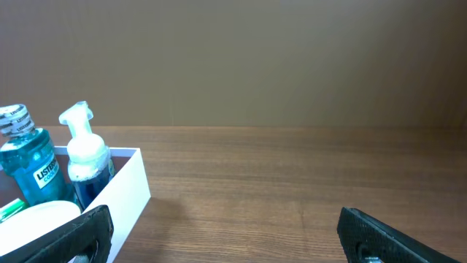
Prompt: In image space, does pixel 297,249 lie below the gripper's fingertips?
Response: Yes

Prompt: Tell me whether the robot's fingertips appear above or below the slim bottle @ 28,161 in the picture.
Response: Below

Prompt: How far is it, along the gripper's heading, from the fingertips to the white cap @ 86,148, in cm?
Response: 18.4 cm

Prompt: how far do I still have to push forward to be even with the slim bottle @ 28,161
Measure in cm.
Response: 17.3 cm

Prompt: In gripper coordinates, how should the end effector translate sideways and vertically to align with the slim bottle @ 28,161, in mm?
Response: 251 mm left, 82 mm down

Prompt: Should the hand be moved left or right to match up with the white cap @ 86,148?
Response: Left

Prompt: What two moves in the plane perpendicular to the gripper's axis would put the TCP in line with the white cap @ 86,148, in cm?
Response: 18.2 cm left, 7.1 cm down

